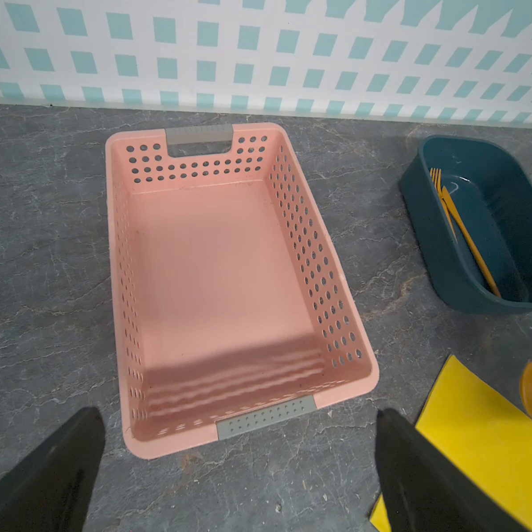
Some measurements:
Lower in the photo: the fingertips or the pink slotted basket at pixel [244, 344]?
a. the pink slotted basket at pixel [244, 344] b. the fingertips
b
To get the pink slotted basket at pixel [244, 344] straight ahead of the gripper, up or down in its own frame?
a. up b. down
b
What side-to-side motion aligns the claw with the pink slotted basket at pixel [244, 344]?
right by 1.1 centimetres
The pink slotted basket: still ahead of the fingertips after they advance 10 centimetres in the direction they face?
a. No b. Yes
b
